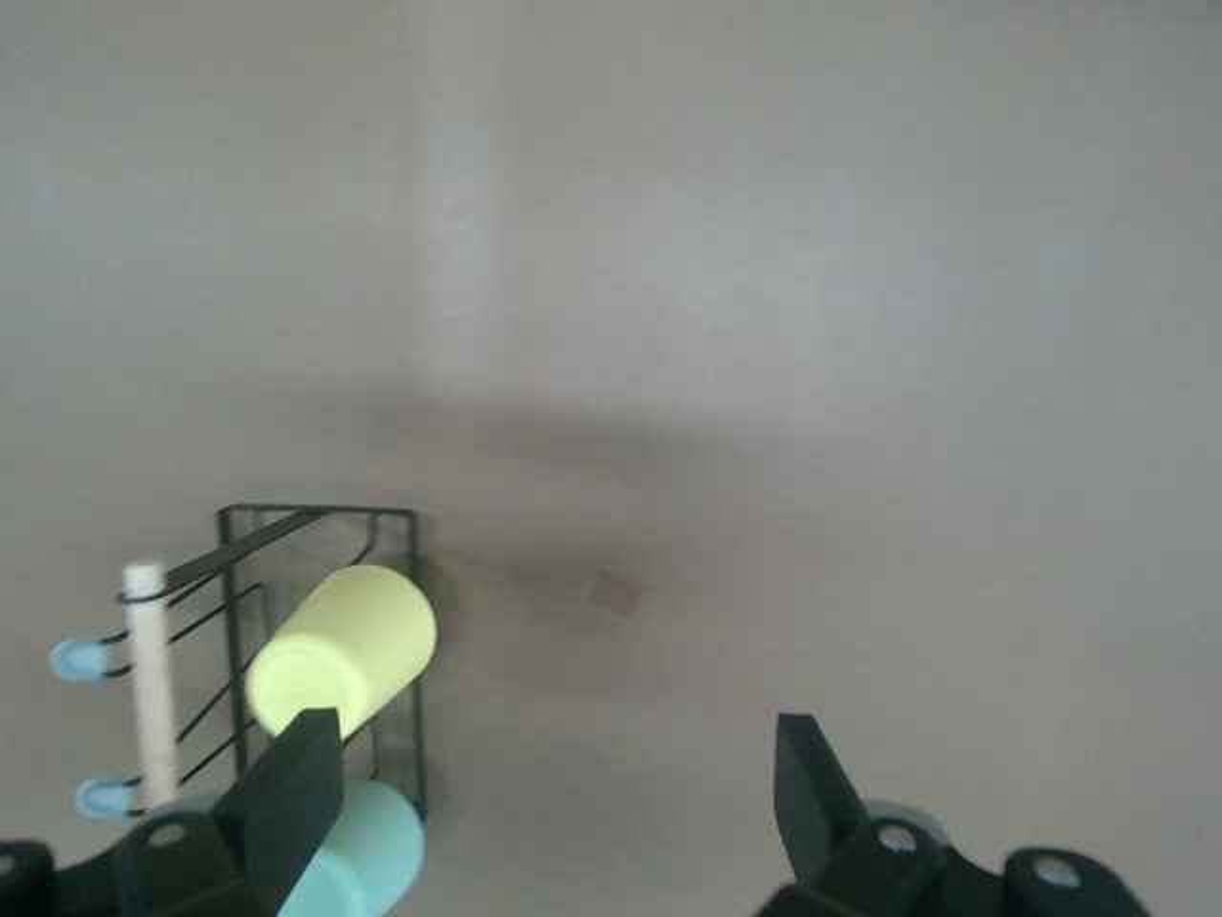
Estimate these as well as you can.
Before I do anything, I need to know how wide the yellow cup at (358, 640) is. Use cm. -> A gripper closing on the yellow cup at (358, 640) needs an opening of about 6.4 cm.
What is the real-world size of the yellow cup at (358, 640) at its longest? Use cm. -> The maximum extent of the yellow cup at (358, 640) is roughly 10.6 cm.
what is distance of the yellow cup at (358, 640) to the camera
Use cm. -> In this image, the depth of the yellow cup at (358, 640) is roughly 36.3 cm.
